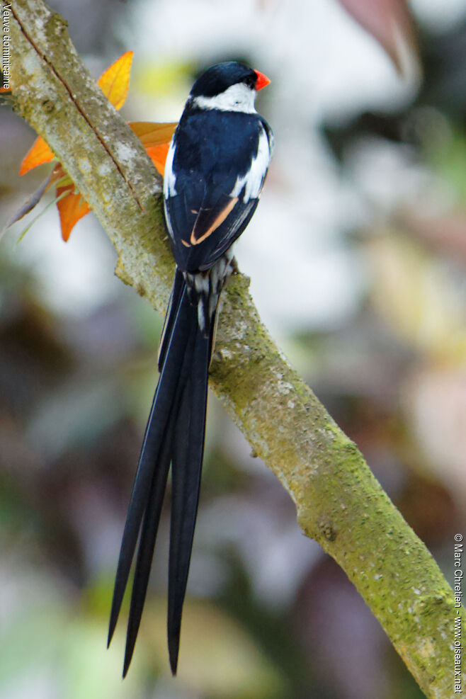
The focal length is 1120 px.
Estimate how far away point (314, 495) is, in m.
0.403
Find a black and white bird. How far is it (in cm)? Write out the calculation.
Pixel: (185, 350)
Endpoints: (125, 673), (231, 61)
Apparent size = √((231 - 125)² + (673 - 61)²) = 621 px
Actual size ≈ 25.0 cm
Distance = focal length × actual size / apparent size = 1120 × 25.0 / 621 = 45.1 cm
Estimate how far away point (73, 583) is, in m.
0.637
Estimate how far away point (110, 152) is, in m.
0.446
